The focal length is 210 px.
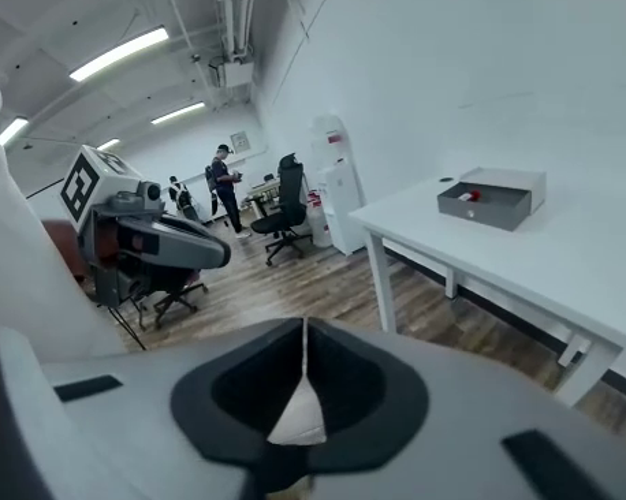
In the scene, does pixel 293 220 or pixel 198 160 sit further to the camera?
pixel 198 160

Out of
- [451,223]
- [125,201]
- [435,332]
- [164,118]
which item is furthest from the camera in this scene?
[164,118]

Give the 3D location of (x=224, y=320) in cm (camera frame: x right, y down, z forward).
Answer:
(-66.7, 55.5, 151.2)

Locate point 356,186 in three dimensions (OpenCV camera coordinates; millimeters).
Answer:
(351, -506, 1598)

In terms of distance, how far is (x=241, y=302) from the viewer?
1.664 metres

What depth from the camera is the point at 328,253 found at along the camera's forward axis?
1.962 m

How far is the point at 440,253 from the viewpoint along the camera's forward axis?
0.399m

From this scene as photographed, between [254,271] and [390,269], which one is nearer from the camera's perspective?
[390,269]

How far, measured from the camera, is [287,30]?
1.289 meters

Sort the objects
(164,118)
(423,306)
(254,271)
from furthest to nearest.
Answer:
(164,118), (254,271), (423,306)

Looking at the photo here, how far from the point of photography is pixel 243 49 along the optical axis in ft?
5.649

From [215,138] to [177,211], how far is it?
1.753 meters

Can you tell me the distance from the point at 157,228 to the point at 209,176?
3.251 m

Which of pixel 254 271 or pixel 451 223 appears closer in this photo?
pixel 451 223

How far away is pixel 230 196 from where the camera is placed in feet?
9.848

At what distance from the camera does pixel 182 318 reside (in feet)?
5.391

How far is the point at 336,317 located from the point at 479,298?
0.810 m

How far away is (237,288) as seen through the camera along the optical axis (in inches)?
73.14

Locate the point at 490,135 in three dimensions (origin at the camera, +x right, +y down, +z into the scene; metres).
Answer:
(0.671, -0.398, 0.566)

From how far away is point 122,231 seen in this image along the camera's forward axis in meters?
0.147

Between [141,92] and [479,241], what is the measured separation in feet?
14.783

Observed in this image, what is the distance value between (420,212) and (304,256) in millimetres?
1544

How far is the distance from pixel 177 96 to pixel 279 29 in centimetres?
260.4
